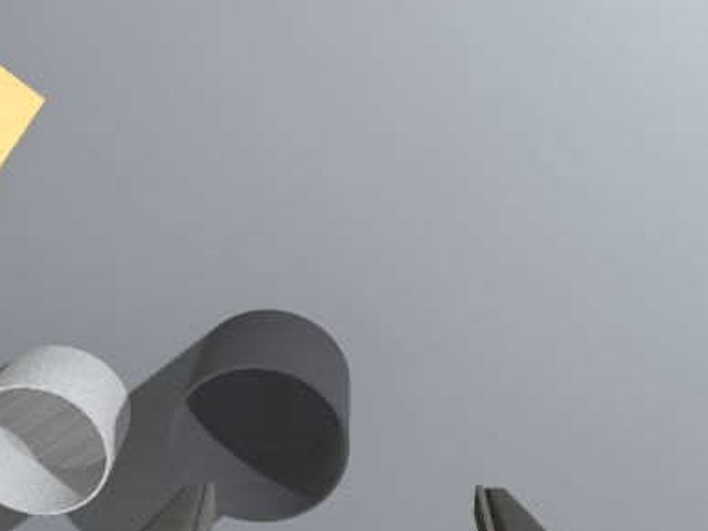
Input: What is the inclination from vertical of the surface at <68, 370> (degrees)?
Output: 1 deg
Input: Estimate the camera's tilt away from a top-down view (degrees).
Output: 20 deg
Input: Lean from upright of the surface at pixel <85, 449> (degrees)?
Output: 90 deg
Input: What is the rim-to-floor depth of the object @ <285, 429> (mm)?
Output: 34 mm
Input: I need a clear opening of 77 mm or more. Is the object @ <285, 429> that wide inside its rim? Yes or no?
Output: No
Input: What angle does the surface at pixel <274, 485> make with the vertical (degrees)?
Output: 0 deg
